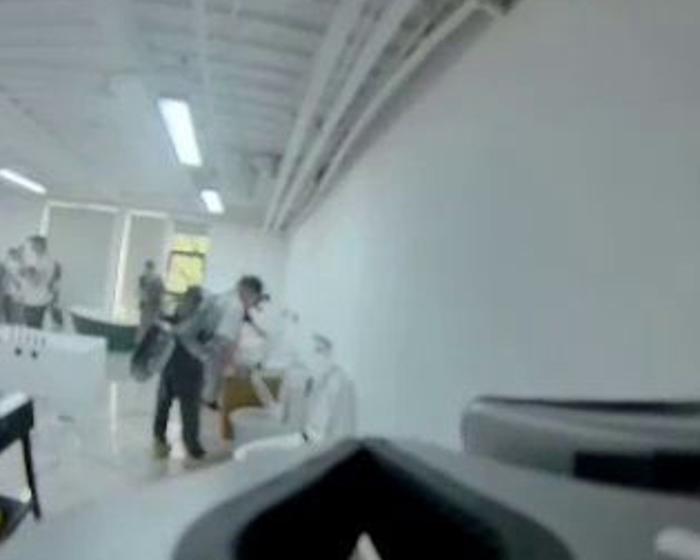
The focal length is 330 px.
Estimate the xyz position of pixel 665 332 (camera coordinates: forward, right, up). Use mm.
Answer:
(457, 556, -95)

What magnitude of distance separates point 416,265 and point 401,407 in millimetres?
617

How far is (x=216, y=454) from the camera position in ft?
8.093

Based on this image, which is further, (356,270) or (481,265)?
(356,270)

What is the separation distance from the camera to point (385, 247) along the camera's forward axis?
5.730 ft

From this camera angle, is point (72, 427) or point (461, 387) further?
point (72, 427)

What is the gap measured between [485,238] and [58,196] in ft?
19.383

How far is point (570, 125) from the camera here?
27.09 inches

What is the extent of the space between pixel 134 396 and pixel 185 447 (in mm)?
1458

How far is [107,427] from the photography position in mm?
2502

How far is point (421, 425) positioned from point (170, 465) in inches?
81.61

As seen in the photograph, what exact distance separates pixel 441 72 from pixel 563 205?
3.225ft

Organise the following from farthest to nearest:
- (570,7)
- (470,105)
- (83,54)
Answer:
(83,54) > (470,105) > (570,7)

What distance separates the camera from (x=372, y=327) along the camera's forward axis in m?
1.797

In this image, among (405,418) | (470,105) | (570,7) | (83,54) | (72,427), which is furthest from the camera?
(72,427)

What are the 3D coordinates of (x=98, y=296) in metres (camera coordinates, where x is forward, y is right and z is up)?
(4.553, -3.911, -0.271)

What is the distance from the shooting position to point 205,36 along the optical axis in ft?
4.596

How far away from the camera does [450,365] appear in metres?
1.098

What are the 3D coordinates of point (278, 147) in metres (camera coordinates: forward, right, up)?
(3.118, -0.699, 1.294)

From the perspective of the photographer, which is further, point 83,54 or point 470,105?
point 83,54

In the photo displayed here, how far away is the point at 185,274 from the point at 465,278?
4.487 metres

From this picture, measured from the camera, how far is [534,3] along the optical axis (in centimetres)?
77.5

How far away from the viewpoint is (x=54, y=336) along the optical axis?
303.3 cm
